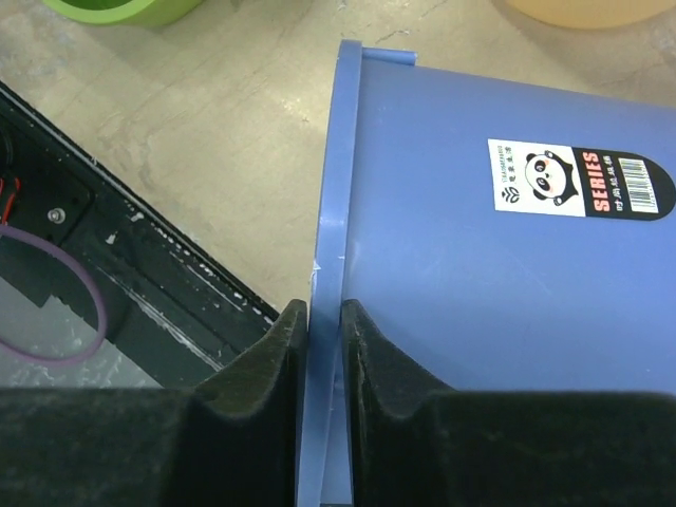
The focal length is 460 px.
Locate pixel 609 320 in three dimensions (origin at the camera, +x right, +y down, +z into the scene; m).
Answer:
(0.080, 0.020, 0.136)

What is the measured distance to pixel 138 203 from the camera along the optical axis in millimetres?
394

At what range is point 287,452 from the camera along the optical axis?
0.288 ft

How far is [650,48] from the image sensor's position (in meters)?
0.35

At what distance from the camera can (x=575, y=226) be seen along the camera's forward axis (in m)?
0.14

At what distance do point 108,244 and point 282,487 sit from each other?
371 millimetres

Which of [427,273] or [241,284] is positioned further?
[241,284]

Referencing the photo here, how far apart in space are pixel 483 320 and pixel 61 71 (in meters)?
0.41

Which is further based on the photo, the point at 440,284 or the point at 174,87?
the point at 174,87

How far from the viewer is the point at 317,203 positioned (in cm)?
38.1

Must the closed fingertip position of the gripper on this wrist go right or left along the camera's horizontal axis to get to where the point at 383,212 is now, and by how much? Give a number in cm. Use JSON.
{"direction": "right", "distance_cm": 1.8}

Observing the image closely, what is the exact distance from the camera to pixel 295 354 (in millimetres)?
104

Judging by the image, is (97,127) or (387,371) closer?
(387,371)

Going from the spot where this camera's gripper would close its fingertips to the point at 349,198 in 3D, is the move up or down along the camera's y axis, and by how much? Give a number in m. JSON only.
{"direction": "up", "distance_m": 0.034}

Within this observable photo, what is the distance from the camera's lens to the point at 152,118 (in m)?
0.38

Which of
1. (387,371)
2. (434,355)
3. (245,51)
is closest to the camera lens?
(387,371)

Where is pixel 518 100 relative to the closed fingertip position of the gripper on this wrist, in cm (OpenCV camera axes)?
(6.9, -7.2, 1.6)

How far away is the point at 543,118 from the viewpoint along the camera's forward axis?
159 mm

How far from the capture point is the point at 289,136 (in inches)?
14.84

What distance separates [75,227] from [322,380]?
34.9cm

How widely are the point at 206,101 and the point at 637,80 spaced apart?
1.111ft

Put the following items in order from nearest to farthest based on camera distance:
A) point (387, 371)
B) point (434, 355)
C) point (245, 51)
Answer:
point (387, 371) < point (434, 355) < point (245, 51)

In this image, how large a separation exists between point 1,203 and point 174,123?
169mm

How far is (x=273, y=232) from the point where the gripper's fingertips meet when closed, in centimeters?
24.5

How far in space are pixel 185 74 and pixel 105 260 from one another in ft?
0.57

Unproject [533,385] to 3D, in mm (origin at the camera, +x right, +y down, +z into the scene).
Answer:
(58, 39, 135)

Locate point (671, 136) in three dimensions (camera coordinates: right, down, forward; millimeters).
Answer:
(114, -40, 158)
